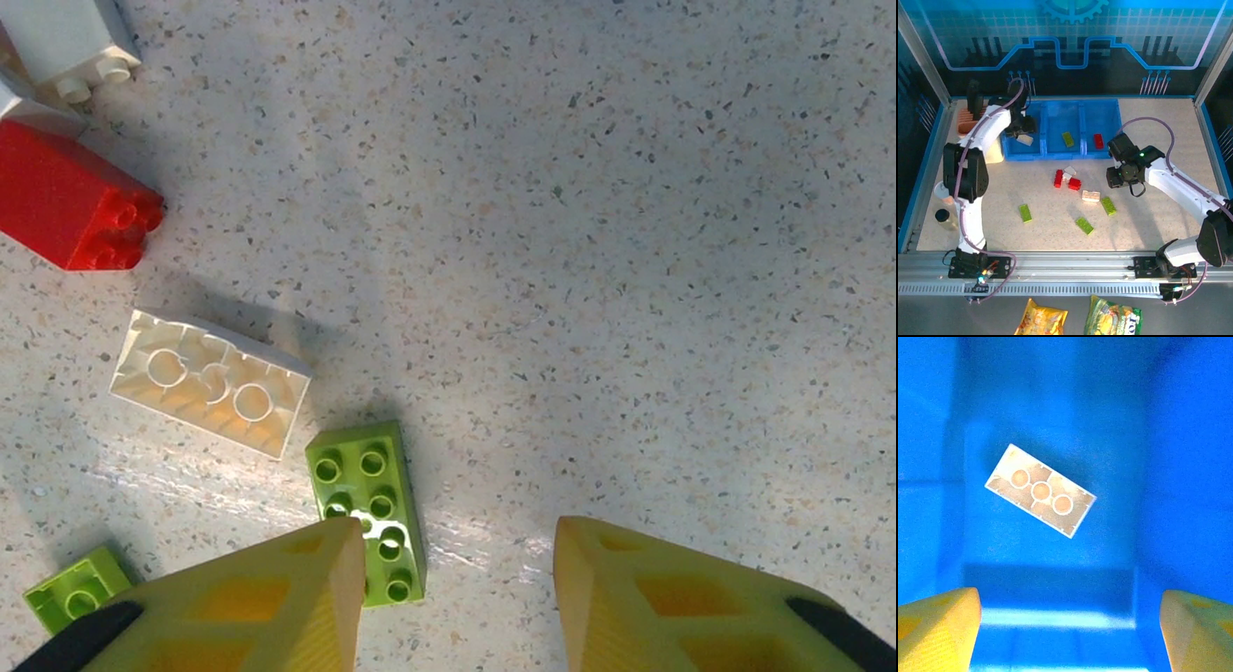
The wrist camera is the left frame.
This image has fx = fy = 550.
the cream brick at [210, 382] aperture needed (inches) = 1.3
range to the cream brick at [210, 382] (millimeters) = 187
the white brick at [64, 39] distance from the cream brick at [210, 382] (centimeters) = 12.2
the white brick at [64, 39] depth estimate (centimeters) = 17.8
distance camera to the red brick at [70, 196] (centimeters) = 16.9
